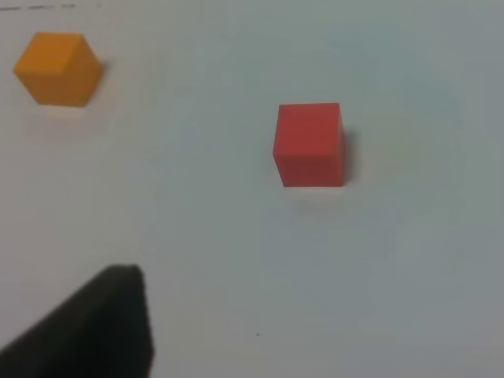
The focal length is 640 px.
With the camera looking straight north, which compass direction, west or east, leads from the red cube seen at (310,144) toward the orange cube seen at (56,68)?
West
After turning the image 90 degrees clockwise, is the red cube seen at (310,144) below or above the orange cube seen at (56,68)?
Below
If you read the image row by row starting at the top edge, which of the orange cube seen at (56,68) or the red cube seen at (310,144) comes up first?
The orange cube
Ranked by vertical place in the image, with rank 1 nearest the top edge, which of the red cube seen at (310,144) or the orange cube seen at (56,68) has the lower-numbered rank?
The orange cube
